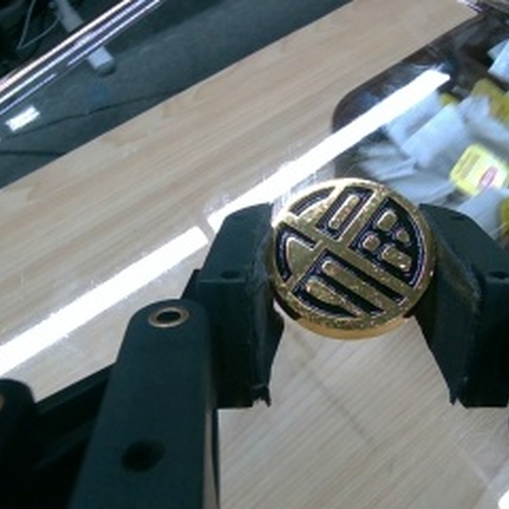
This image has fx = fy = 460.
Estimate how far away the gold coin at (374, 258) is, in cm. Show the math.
Physical size ≈ 3.3 cm
Edge pixels: (270, 258), (433, 258)
Apparent size = 433 - 270 = 163 px
Distance from the camera = focal length * physical size / apparent size = 460 * 3.3 / 163 = 9.3 cm
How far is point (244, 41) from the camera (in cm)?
153.9
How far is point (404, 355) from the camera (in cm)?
25.4
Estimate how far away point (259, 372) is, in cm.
8.2
